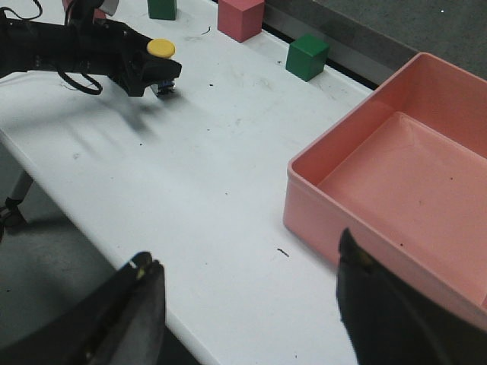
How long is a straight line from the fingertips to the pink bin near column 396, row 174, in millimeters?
441 mm
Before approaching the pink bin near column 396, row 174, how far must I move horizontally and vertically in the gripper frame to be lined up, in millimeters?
203 mm right, 108 mm down
